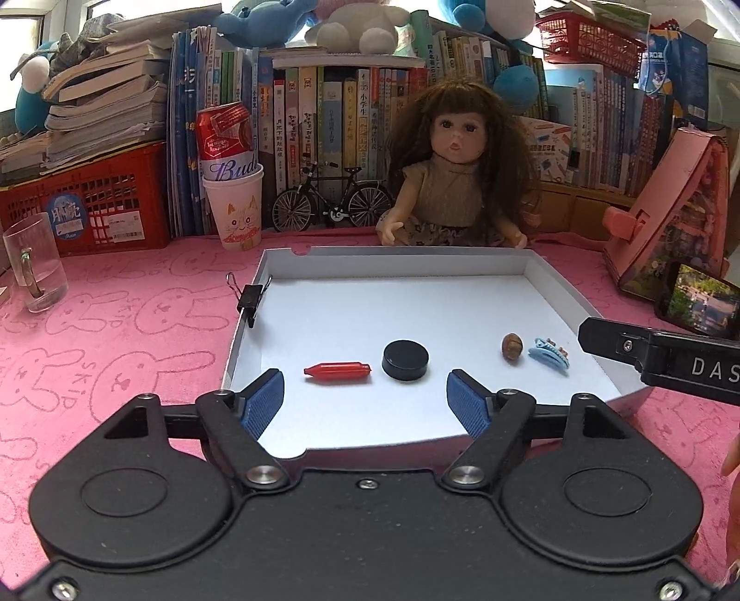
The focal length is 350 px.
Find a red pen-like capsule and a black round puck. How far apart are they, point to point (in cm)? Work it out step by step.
Red pen-like capsule: pixel (338, 371), depth ≈ 23.3 cm
Black round puck: pixel (405, 359), depth ≈ 24.4 cm
Difference across the image ≈ 4.8 cm
Depth difference = 24.4 - 23.3 = 1.1 cm
Straight-line distance = √(difference across the image² + depth difference²) = √(4.8² + 1.1²) = 4.9 cm
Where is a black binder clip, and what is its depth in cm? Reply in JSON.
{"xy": [250, 298], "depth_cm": 25.8}
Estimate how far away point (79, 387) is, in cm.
19.8
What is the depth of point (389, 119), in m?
0.441
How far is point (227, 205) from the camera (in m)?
0.375
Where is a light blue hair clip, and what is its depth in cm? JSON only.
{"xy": [550, 356], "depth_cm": 25.3}
